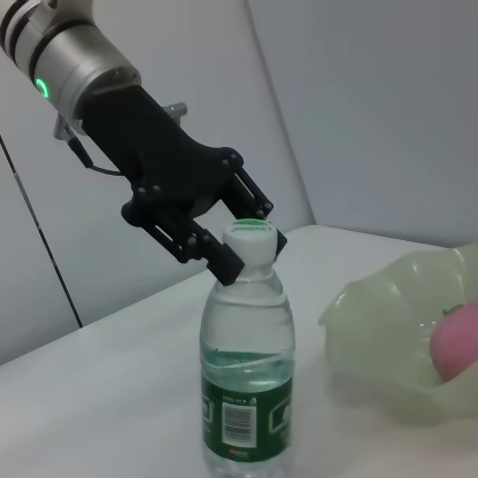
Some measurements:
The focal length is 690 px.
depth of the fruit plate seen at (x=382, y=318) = 571 millimeters
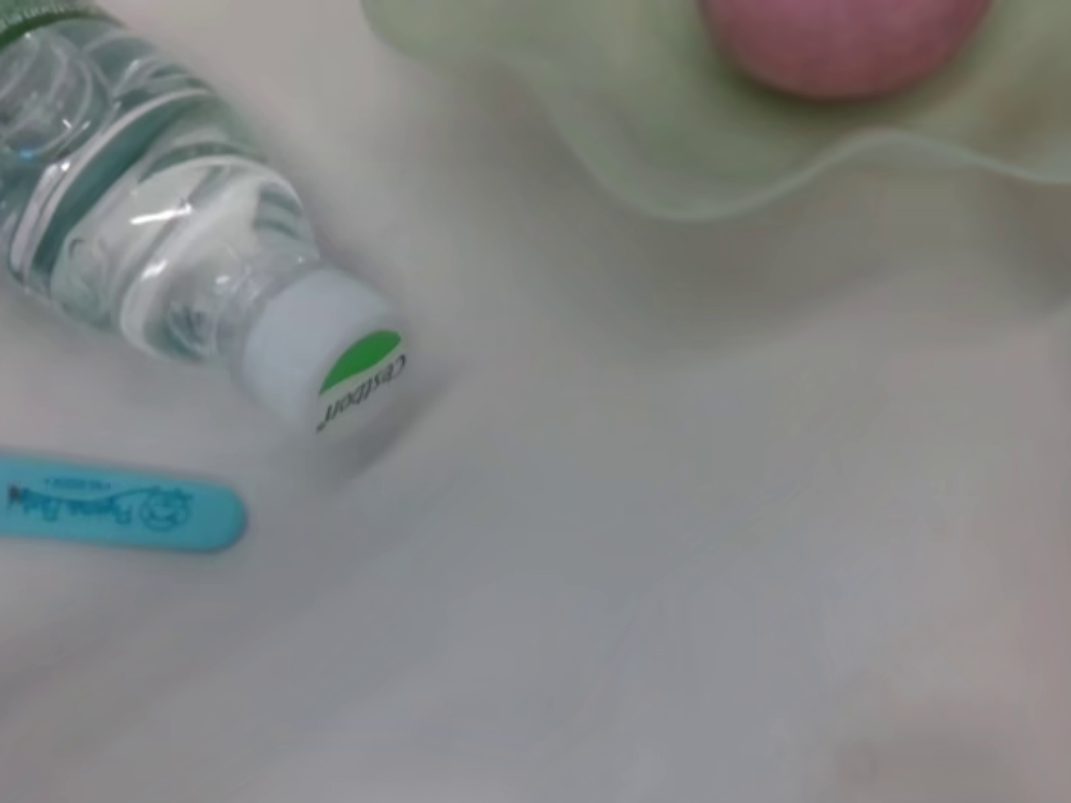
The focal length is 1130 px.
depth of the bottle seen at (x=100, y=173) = 225 millimeters
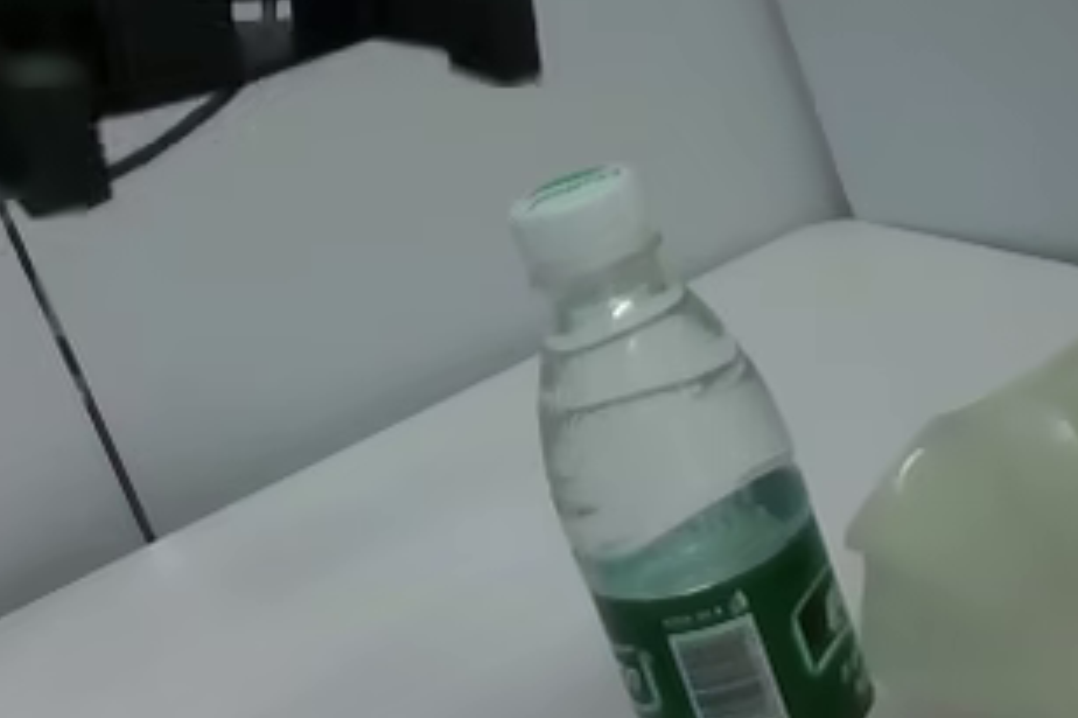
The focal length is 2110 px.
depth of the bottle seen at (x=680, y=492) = 501 millimeters
